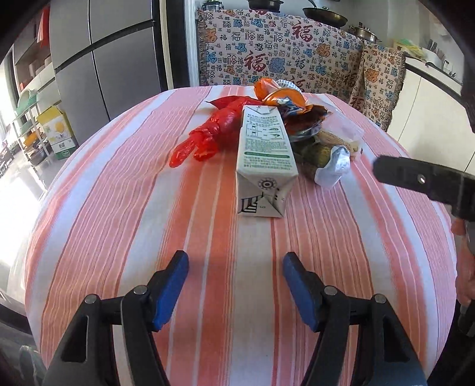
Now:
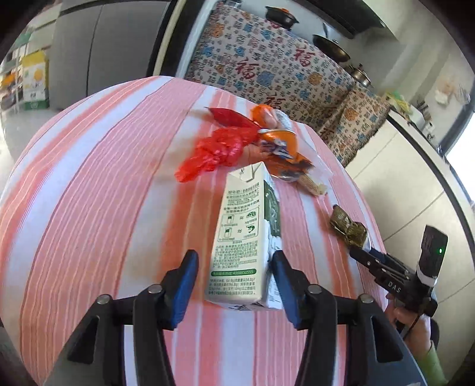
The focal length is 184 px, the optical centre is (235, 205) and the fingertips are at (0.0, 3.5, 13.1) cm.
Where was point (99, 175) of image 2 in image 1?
[109, 188]
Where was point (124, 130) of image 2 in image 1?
[131, 145]
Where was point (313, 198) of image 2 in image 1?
[350, 162]
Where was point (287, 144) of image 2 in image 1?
[291, 99]
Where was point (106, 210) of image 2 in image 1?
[114, 216]
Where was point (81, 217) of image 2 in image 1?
[93, 227]
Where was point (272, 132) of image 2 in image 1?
[272, 95]
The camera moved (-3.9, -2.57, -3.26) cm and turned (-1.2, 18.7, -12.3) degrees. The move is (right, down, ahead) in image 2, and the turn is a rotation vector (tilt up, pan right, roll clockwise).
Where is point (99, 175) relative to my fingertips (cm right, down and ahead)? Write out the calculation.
Match in image 1: (109, 188)
Lens distortion: significant, but it mostly cancels in the depth
With the camera's turn undone = (109, 188) rotated by (1.2, -18.7, 12.3) degrees = (0, 133)
Disparity in x = 0 - 99 = -99 px
Pixels from centre = 0 - 235 = -235 px
Depth = (focal length × move right - pixels from centre × move ahead) / disparity = (184 × (-3.9) - (-235) × (-3.26)) / (-99) = (-717.6 - 766.1) / (-99) = -1483.7 / (-99) = 15.0 cm
Right of the camera ≈ -14.1 cm
Down from the camera ≈ -3.0 cm
From the fingertips = (right, down, depth) - fingertips = (-14.1, -3.0, 15.0) - (0.0, 3.5, 13.1) = (-14.1, -6.5, 1.9) cm
Between the fingers? no
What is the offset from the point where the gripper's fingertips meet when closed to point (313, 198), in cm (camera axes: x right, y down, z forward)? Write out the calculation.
Match in image 1: (350, 162)
Lens distortion: too large to triangulate
Estimated depth ≈ 28.3 cm
Right of the camera ≈ 13.0 cm
Down from the camera ≈ -1.1 cm
From the fingertips = (right, down, depth) - fingertips = (13.0, -1.1, 28.3) - (0.0, 3.5, 13.1) = (13.0, -4.6, 15.2) cm
Between the fingers? no
